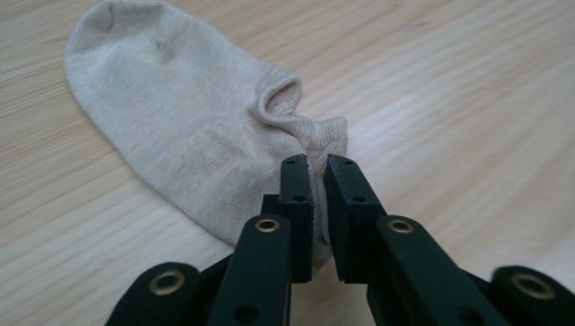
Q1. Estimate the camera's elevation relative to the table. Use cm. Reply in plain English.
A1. The camera is at 11.2 centimetres.

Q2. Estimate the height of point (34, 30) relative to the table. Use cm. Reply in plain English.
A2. It's 0.0 centimetres up.

